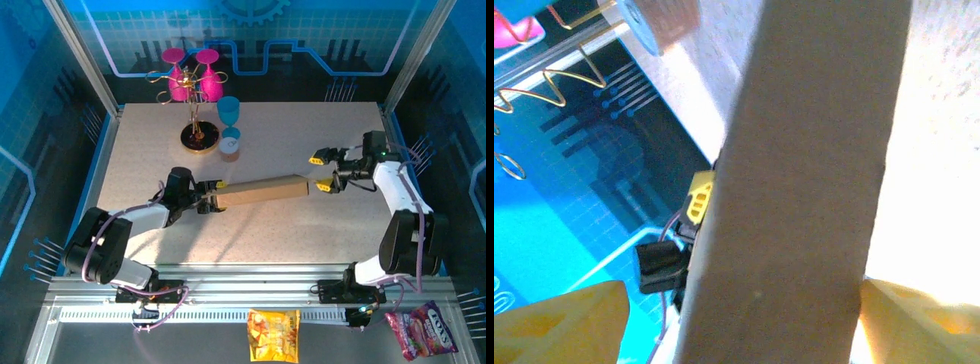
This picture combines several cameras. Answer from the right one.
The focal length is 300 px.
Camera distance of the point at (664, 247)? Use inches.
16.5 inches
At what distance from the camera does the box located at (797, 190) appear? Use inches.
3.7 inches
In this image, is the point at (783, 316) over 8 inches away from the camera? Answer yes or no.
no
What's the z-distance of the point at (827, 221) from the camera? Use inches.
3.6 inches
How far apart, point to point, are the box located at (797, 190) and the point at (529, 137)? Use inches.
35.0 inches
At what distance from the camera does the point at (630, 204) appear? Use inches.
32.9 inches
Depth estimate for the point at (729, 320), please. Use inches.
3.1 inches
